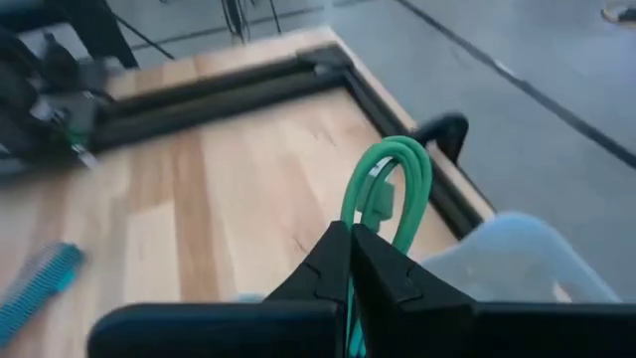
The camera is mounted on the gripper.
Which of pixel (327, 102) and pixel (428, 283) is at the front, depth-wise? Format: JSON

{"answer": "pixel (428, 283)"}

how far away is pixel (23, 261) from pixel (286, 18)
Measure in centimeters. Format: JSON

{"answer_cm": 255.5}

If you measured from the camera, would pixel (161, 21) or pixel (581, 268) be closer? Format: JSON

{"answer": "pixel (581, 268)"}

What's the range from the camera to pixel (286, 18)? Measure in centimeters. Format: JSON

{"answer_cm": 247.3}

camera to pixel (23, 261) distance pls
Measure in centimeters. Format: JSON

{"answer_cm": 27.9}

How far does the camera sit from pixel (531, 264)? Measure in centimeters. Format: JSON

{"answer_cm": 18.7}

